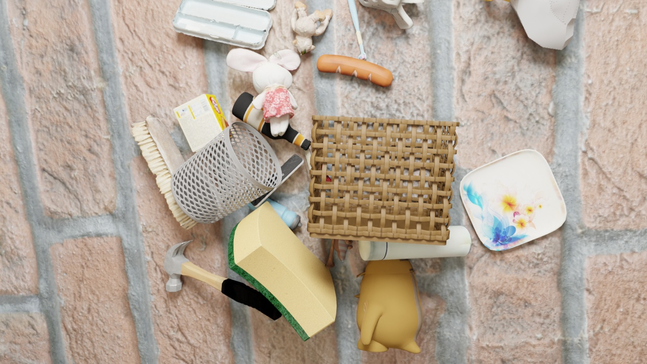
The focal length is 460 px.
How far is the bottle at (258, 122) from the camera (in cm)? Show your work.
Edge pixels: (237, 98), (306, 150)
True size parallel to the image plane ≈ 18.8 cm
Size in pixels = √((306 − 237)² + (150 − 98)²) = 86 px
Depth = focal length × true size ÷ size in pixels = 460 × 18.8 ÷ 86 = 100.6 cm
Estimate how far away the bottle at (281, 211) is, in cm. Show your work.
Edge pixels: (250, 203), (299, 227)
True size parallel to the image plane ≈ 12.2 cm
Size in pixels = √((299 − 250)² + (227 − 203)²) = 55 px
Depth = focal length × true size ÷ size in pixels = 460 × 12.2 ÷ 55 = 102.0 cm
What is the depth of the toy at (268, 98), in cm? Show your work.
Edge pixels: (276, 51), (276, 136)
True size parallel to the image plane ≈ 17.6 cm
Size in pixels = 136 − 51 = 85 px
Depth = focal length × true size ÷ size in pixels = 460 × 17.6 ÷ 85 = 95.2 cm
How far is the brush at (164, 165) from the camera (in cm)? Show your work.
Edge pixels: (142, 121), (194, 226)
True size parallel to the image plane ≈ 26.4 cm
Size in pixels = √((194 − 142)² + (226 − 121)²) = 117 px
Depth = focal length × true size ÷ size in pixels = 460 × 26.4 ÷ 117 = 103.8 cm
